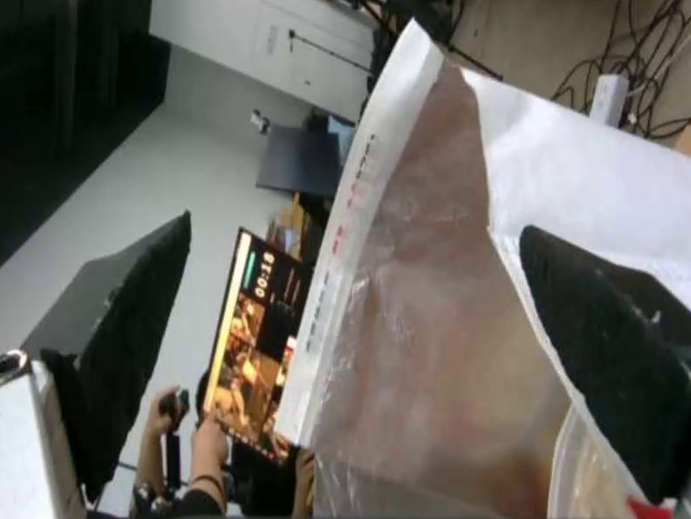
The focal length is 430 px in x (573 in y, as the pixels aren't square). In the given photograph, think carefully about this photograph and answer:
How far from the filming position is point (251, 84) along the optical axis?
22.709 ft

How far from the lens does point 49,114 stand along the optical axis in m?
5.15

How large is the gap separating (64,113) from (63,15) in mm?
878

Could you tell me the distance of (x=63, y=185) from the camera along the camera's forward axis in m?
4.73

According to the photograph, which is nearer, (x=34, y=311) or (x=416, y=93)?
(x=416, y=93)

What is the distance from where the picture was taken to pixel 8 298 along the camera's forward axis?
357.5cm

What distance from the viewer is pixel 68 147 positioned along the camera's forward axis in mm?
5164

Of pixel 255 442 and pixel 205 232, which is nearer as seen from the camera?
pixel 255 442

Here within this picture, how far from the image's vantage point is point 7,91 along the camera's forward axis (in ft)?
14.27

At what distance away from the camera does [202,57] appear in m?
6.46

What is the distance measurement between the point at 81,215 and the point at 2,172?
868 mm

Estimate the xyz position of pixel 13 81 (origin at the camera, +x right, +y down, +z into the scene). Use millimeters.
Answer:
(-3645, -1467, 4392)

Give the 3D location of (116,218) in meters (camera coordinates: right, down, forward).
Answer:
(-2.684, -0.360, 4.827)

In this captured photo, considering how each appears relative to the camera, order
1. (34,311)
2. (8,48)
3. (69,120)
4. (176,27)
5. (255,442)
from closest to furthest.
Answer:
1. (255,442)
2. (34,311)
3. (8,48)
4. (69,120)
5. (176,27)

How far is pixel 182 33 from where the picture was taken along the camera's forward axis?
20.325 feet

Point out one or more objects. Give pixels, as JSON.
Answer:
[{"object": "white bowl", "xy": [576, 471]}]

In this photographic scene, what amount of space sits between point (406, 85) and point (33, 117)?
6123 mm

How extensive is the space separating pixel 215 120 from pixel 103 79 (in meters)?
1.69
